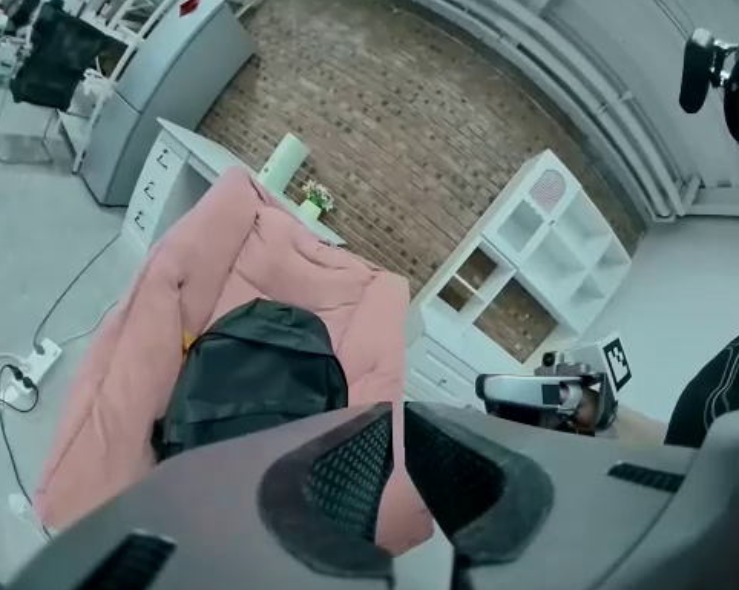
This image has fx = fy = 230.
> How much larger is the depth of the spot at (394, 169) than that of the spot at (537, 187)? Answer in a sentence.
Taking the spot at (537, 187) as the reference, the spot at (394, 169) is farther away by 36.6 cm.
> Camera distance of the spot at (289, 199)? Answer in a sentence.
In camera coordinates, the spot at (289, 199) has a depth of 139.0 cm.
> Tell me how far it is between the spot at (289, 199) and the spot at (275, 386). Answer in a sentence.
The 3D distance between the spot at (289, 199) and the spot at (275, 386) comes to 134.0 cm.
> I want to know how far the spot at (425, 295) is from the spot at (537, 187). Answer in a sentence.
The vector from the spot at (425, 295) to the spot at (537, 187) has a length of 86.2 cm.
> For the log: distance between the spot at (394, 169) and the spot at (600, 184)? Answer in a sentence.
A string stretched from the spot at (394, 169) to the spot at (600, 184) would measure 158.4 cm.
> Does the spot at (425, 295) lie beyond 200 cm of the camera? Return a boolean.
False
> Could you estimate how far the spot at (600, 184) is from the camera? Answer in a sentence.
Looking through the camera, the spot at (600, 184) is about 111.9 cm away.
